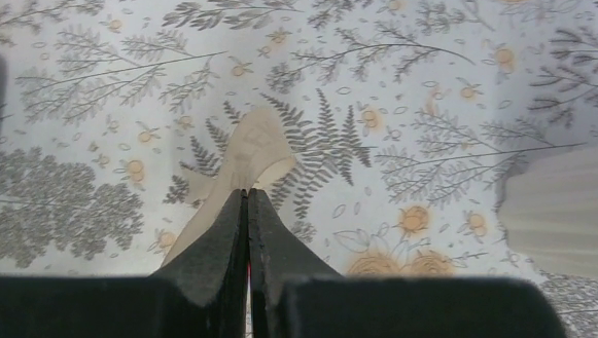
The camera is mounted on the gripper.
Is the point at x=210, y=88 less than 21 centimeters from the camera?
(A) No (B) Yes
(A) No
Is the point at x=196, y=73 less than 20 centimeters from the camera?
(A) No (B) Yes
(A) No
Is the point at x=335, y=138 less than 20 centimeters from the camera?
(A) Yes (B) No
(B) No
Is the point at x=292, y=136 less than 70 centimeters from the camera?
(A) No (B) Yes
(B) Yes
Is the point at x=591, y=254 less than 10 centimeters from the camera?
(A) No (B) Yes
(A) No
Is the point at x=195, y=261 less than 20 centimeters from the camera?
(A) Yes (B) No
(A) Yes
